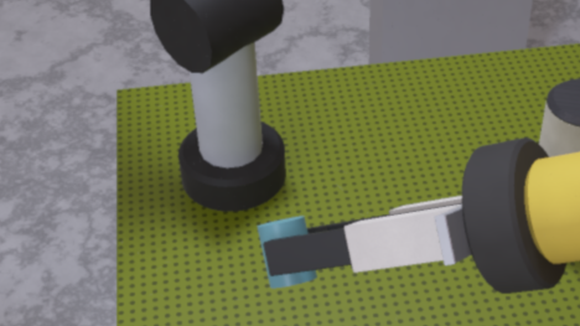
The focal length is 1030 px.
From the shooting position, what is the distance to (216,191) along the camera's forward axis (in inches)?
32.09

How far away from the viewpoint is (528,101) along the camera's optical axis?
36.42 inches

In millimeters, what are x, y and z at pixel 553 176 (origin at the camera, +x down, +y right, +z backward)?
(7, 126, -488)

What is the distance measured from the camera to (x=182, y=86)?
3.149ft

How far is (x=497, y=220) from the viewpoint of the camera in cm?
48.6

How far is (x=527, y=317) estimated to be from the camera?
739mm

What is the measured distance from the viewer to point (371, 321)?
2.437ft

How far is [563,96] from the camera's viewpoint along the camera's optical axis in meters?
0.71

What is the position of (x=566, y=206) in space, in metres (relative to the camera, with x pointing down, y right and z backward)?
(0.020, 0.130, -0.479)

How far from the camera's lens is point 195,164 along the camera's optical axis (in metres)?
0.82

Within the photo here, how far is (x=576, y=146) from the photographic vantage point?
2.326 ft

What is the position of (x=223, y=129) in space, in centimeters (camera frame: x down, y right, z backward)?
(-2.6, -5.1, -79.5)
